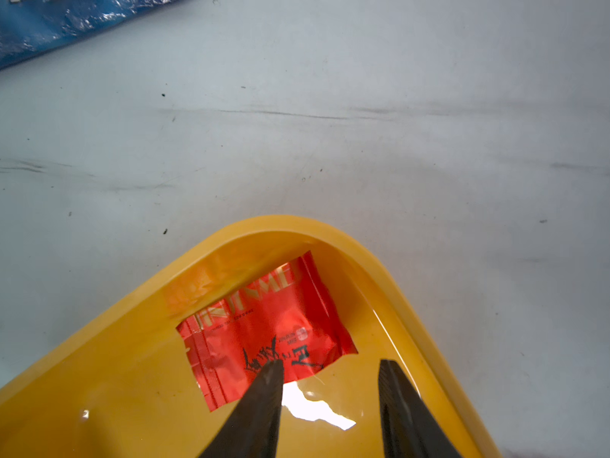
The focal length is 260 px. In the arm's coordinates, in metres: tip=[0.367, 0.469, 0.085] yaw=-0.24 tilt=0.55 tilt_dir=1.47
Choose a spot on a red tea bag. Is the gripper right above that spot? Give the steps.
Red tea bag: at (288, 337)
Spot straight below the gripper: (341, 341)
Offset right in the image ≈ -0.026 m
Offset up in the image ≈ 0.002 m
Image right, in the arm's axes = (cos(yaw), sin(yaw)) = (cos(-0.24), sin(-0.24)) = (0.971, -0.238)
Image up, in the arm's axes = (-sin(yaw), cos(yaw)) = (0.238, 0.971)
Move = offset right × image right + offset up × image up = -0.026 × (0.971, -0.238) + 0.002 × (0.238, 0.971) = (-0.025, 0.008) m
Goal = tip + move = (0.367, 0.469) + (-0.025, 0.008) = (0.342, 0.477) m
Length of the move = √((-0.025)² + 0.008²) = 0.026 m
Lined up (within 0.02 m)? 0.026 ≥ 0.02, so no
